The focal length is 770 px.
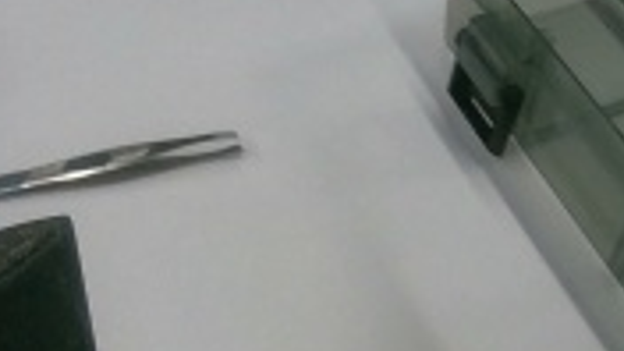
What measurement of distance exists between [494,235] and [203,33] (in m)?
0.116

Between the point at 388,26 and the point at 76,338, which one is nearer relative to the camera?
the point at 76,338

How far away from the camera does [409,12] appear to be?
0.849 feet

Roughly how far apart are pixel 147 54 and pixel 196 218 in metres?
0.066

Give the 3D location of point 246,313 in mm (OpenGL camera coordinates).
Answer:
(-16, -34, -192)

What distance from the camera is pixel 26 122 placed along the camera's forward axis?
238 millimetres

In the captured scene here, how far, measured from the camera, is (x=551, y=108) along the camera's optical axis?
0.188m

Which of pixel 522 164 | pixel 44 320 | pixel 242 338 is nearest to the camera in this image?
pixel 44 320

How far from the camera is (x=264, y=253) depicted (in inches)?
7.98

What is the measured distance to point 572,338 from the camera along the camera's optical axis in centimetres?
18.1

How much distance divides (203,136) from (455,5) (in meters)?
0.080

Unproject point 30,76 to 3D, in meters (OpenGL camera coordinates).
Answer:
(-0.083, 0.029, -0.249)

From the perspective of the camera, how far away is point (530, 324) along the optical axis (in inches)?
7.25

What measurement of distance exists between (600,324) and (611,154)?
0.145 feet

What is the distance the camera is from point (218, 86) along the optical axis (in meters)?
0.242

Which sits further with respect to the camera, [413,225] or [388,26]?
[388,26]

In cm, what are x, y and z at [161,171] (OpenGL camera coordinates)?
(-4.1, 0.0, -22.2)

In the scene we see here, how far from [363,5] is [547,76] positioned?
3.61 inches

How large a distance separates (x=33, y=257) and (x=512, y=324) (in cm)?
13.2

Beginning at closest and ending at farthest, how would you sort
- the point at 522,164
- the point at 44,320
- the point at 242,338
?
the point at 44,320 < the point at 242,338 < the point at 522,164

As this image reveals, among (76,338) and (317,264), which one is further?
(317,264)

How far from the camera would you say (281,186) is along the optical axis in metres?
0.216

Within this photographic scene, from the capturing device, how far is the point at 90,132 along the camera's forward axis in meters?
0.234
